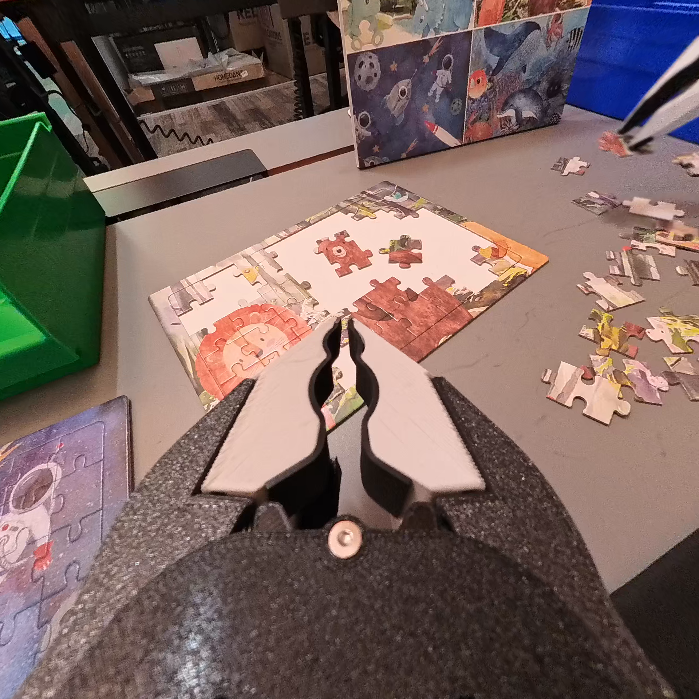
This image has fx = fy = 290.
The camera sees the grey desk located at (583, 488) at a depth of 15.6 cm.
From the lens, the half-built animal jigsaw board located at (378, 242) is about 29.6 cm away.
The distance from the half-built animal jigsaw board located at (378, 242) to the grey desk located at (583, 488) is 24.8 cm.
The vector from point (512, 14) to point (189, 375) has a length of 51.5 cm.
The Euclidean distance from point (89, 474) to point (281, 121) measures 307.7 cm.
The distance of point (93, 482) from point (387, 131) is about 45.4 cm.
